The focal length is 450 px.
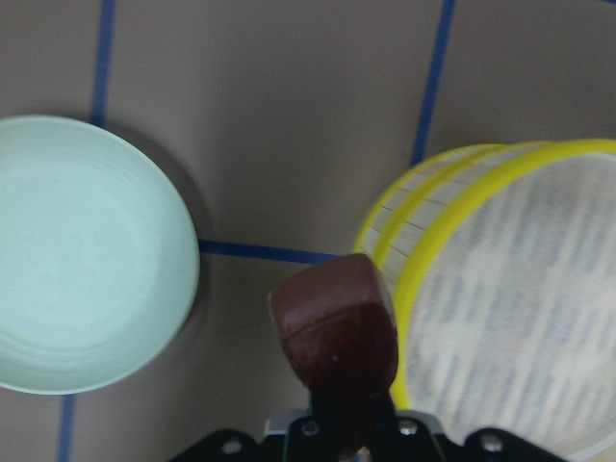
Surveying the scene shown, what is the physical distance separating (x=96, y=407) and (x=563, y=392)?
1.147ft

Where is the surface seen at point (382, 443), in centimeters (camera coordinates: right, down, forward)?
(1.8, 5.4, 11.3)

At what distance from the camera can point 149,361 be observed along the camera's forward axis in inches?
13.95

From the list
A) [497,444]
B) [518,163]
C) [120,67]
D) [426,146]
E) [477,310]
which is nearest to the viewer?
[497,444]

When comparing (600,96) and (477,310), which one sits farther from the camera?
(600,96)

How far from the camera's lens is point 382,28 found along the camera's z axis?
0.333 m

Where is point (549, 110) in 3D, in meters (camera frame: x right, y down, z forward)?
(0.191, -0.097, 0.358)

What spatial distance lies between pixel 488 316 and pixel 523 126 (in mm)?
165

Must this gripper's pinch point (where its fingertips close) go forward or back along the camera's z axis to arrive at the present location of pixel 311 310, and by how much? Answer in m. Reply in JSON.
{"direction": "back", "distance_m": 0.024}

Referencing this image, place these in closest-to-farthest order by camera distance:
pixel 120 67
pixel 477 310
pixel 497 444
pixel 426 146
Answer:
pixel 497 444 → pixel 477 310 → pixel 120 67 → pixel 426 146

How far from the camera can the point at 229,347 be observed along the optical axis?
1.184 feet

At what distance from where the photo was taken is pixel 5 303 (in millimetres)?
330

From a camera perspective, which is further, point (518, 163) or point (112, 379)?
point (112, 379)

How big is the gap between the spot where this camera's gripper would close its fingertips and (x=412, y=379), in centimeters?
14.1

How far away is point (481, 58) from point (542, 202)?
13.6cm

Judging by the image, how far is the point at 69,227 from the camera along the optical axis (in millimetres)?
328

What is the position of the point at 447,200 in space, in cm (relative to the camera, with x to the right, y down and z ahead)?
(7.6, -1.7, 25.0)

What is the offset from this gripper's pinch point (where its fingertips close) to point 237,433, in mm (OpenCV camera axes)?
(-30, -8, -50)

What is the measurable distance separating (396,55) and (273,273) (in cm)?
19.3

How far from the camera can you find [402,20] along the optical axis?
33.4 cm

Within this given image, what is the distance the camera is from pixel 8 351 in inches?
12.96

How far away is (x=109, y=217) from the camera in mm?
330

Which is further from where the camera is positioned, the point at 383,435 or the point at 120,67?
the point at 120,67

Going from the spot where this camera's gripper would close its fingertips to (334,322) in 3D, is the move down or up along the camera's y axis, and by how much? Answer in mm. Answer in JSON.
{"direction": "up", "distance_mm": 30}

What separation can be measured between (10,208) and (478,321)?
1.104 feet

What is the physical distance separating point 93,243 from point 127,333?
0.241 ft

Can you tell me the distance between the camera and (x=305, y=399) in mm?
375
